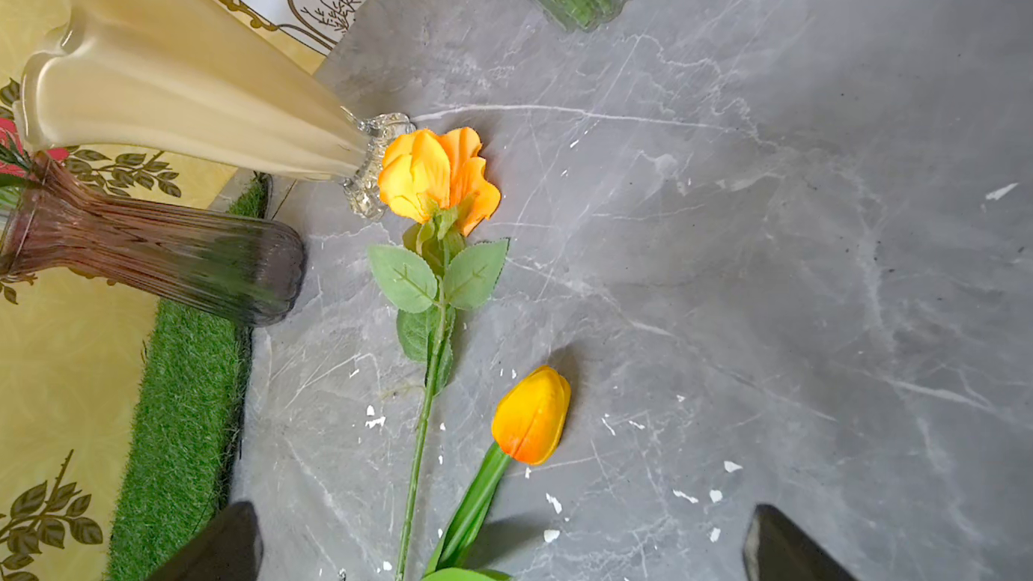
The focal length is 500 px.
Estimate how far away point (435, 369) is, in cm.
31.4
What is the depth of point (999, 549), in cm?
15.0
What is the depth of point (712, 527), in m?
0.201
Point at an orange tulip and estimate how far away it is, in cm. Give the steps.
Position in the image: (530, 418)
Edges: (507, 454), (562, 377)
Span in the image = √((562 - 507)² + (454 - 377)²) = 95 px
True span ≈ 4.4 cm
Depth = focal length · true span / span in the image = 500 · 4.4 / 95 = 23.2 cm
